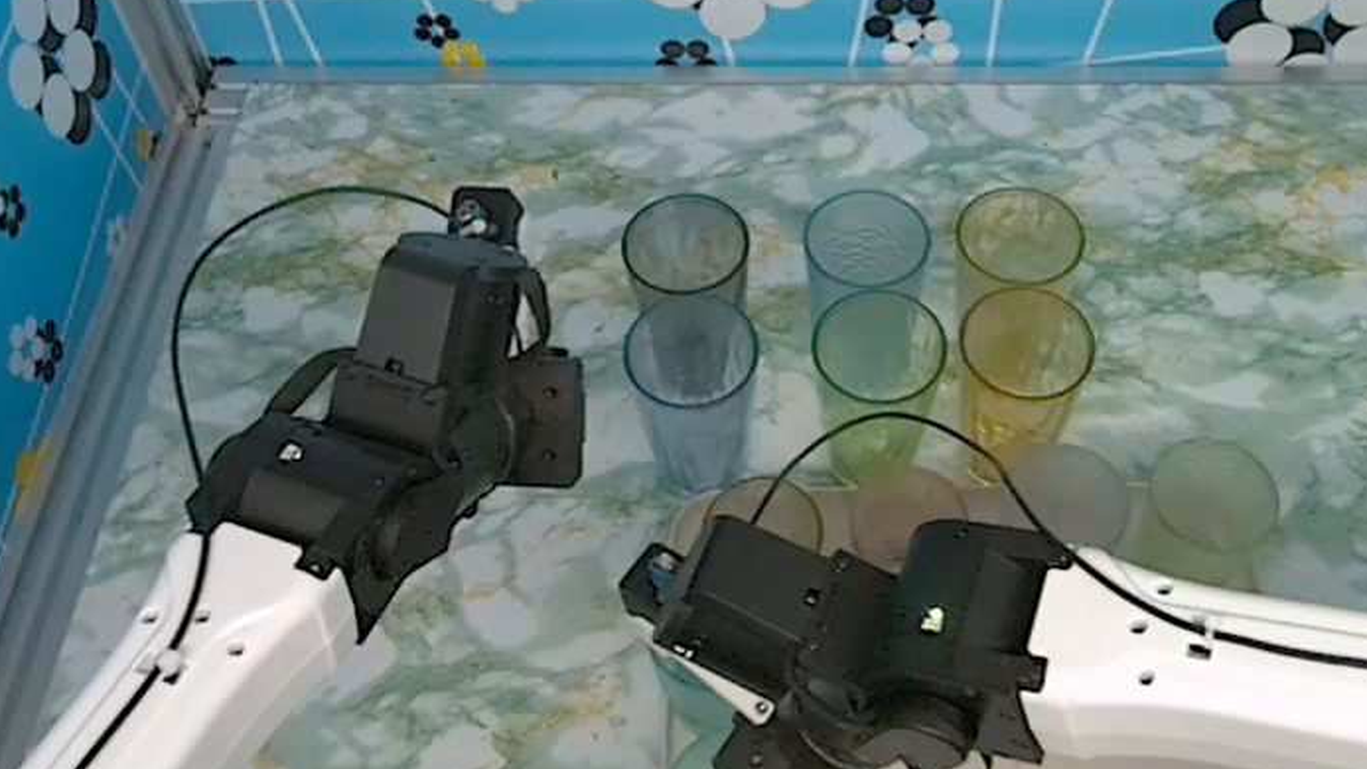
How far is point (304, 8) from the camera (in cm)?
122.7
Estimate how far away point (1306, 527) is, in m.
0.969
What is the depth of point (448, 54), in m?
1.261
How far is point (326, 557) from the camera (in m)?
0.522
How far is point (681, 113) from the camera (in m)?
1.214
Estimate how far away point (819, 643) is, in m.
0.571
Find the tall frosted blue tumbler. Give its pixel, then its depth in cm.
(853, 239), 100.2 cm
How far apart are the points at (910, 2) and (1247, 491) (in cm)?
52.1
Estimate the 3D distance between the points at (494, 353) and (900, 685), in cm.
22.3
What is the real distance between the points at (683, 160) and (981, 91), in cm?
26.3
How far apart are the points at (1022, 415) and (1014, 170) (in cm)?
32.8
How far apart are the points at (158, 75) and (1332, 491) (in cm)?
98.6
